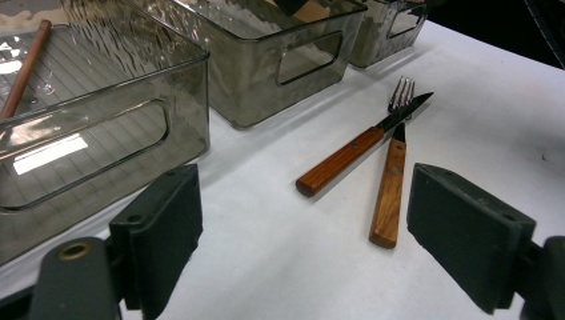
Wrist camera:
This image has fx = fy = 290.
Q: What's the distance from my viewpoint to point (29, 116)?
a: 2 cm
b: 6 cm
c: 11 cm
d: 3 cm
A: c
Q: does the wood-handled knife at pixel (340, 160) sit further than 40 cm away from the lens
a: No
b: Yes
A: a
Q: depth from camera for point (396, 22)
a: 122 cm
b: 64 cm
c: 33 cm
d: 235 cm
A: c
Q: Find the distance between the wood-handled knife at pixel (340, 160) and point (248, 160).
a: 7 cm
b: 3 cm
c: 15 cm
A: a
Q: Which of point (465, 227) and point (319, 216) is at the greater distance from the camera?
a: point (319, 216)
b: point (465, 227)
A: a
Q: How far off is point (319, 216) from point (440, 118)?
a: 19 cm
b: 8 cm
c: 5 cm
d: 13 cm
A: a
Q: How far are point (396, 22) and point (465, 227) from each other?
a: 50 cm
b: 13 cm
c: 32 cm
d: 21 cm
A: c
